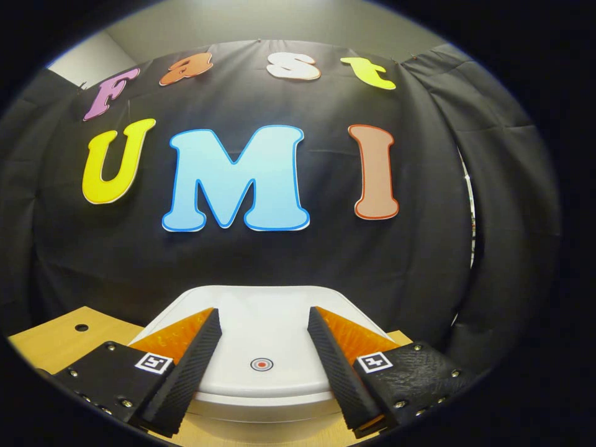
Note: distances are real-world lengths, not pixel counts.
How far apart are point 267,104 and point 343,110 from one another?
216 mm

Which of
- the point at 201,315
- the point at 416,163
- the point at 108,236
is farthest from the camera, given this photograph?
the point at 416,163

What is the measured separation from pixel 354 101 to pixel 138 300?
3.102 feet

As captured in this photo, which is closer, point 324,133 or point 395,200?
point 324,133

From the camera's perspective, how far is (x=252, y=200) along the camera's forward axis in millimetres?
429

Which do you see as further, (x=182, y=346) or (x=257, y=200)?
(x=257, y=200)

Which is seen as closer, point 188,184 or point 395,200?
point 188,184

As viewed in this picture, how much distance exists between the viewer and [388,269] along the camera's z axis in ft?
1.712

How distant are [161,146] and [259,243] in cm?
40.6

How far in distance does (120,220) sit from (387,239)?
2.472ft

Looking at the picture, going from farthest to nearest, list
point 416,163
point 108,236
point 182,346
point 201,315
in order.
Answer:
point 416,163, point 108,236, point 201,315, point 182,346

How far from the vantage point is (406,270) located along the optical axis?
21.07 inches

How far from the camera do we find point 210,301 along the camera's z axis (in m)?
0.192

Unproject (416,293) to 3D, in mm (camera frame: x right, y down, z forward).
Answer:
(405, 253, 530)

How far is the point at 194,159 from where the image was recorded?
41.1cm

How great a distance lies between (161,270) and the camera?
1.316ft

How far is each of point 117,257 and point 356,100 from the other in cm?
90.5

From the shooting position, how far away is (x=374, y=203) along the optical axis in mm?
503

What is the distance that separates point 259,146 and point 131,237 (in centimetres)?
43.9

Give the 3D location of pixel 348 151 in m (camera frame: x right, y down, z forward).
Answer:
(0.139, -0.211, 0.476)

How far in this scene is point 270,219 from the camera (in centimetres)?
43.5

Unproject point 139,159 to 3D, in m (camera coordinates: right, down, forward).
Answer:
(-0.432, -0.213, 0.391)

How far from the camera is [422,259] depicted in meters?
0.529
